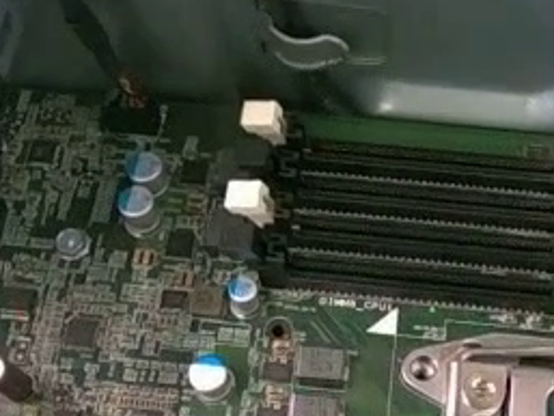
Tell me how far into the scene the point at (458, 46) sits, measured from the camera.
Answer: Depth: 192 millimeters.
does the point at (475, 5) exceed 100 millimeters in distance from the camera
Answer: yes
Depth to the point at (156, 14), please.
Answer: The point at (156, 14) sits about 191 millimeters away.
What distance is the point at (499, 244) from the camera at?
Answer: The point at (499, 244) sits about 190 millimeters away.
I'd like the distance from the camera to the point at (350, 22).
Answer: Approximately 189 millimeters.
From the camera, how far is the point at (16, 22)?
Answer: Estimated at 181 millimeters.
